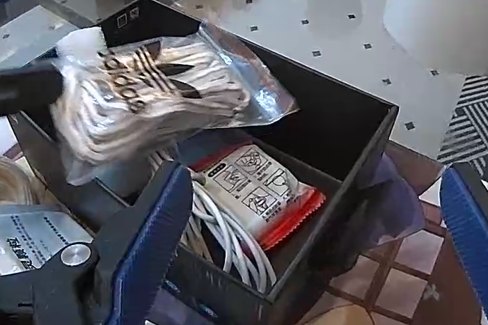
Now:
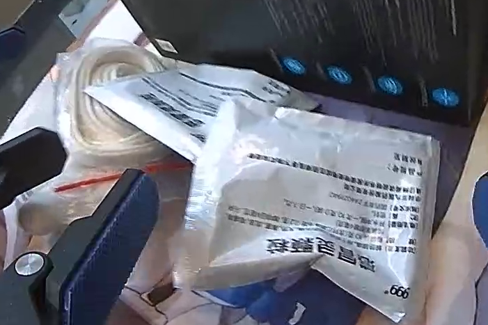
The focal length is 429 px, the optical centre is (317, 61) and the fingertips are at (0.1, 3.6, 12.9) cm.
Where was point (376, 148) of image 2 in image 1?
out of view
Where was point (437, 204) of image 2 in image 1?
out of view
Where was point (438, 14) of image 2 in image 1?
[249, 306]
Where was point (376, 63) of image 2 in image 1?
[198, 297]
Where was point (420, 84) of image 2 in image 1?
[230, 323]
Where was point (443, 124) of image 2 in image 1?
out of view
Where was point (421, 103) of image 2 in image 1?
out of view
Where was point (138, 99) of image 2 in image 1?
[4, 243]
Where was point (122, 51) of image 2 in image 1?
[3, 168]
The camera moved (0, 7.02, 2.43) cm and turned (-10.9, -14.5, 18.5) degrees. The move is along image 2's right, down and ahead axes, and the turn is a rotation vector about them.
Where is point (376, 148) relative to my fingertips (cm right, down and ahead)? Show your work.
Match in image 1: out of view, so can't triangulate
Depth by eye ≈ 14.0 cm
Right of the camera = (x − centre x) × depth ÷ focal length = (376 − 317) × 14.0 ÷ 429 = 1.9 cm
Down from the camera = (y − centre y) × depth ÷ focal length = (148 − 61) × 14.0 ÷ 429 = 2.8 cm
From the fingertips = (right, down, depth) − fingertips = (1.9, 2.8, 14.0) − (0.1, 3.6, 12.9) = (1.8, -0.8, 1.1) cm
Between the fingers? maybe
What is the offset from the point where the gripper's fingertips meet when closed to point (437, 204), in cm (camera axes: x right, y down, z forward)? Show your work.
Match in image 1: out of view, so can't triangulate
Depth by eye ≈ 14.0 cm
Right of the camera ≈ 4.2 cm
Down from the camera ≈ 5.0 cm
From the fingertips = (right, down, depth) − fingertips = (4.2, 5.0, 14.0) − (0.1, 3.6, 12.9) = (4.1, 1.4, 1.1) cm
Between the fingers? maybe
